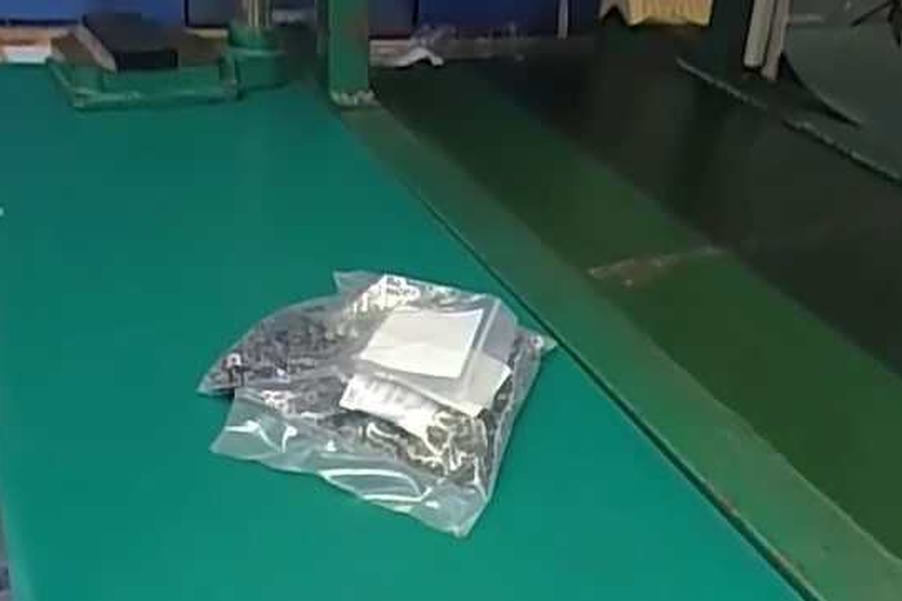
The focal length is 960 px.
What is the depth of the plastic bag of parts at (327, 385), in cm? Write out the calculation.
Edges: (199, 382), (496, 482)
Physical span ≈ 16.1 cm
Span in the image = √((496 - 199)² + (482 - 382)²) = 313 px
Distance = focal length · physical span / span in the image = 960 · 16.1 / 313 = 49.4 cm
